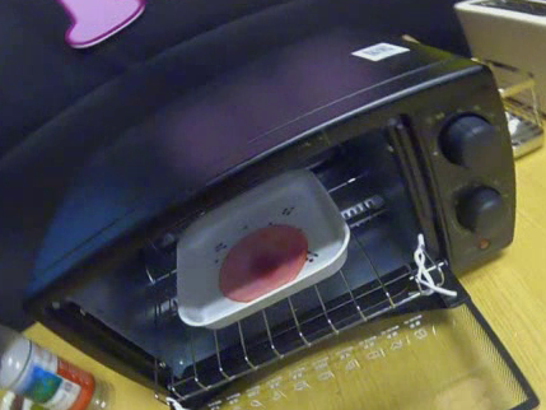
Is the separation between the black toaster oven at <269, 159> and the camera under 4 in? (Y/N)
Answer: N
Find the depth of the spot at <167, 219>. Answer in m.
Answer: 0.224 m
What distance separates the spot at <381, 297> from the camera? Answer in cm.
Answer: 26.9 cm
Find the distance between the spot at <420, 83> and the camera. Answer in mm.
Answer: 213 mm
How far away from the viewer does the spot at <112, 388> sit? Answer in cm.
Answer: 38.6 cm
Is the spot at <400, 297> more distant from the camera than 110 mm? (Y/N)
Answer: Y
